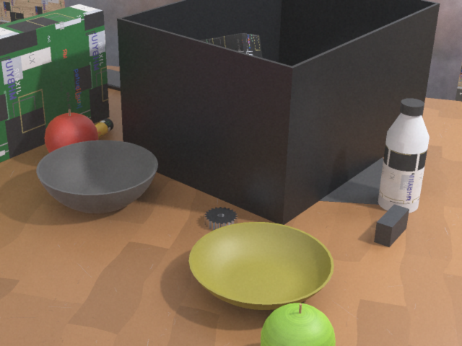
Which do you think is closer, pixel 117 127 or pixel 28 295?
pixel 28 295

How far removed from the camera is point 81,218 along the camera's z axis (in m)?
0.996

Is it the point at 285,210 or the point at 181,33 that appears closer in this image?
the point at 285,210

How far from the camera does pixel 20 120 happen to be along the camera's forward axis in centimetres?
113.9

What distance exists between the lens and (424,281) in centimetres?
88.9

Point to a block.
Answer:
(391, 225)

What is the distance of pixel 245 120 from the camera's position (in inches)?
38.11

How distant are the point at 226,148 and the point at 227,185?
55mm

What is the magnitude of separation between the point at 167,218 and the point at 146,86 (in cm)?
19.6

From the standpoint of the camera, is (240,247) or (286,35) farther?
(286,35)

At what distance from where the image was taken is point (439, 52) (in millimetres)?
1590

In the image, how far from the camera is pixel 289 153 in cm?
94.7

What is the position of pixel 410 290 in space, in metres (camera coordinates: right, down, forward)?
(0.208, 0.137, 0.872)

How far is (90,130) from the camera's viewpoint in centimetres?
111.1

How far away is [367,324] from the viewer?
81.6cm

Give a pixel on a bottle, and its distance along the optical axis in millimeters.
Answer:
[404, 158], 988 millimeters

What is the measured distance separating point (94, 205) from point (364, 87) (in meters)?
0.408

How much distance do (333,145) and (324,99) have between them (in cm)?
8.4

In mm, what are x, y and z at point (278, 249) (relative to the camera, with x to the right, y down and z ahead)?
(58, 93, 920)
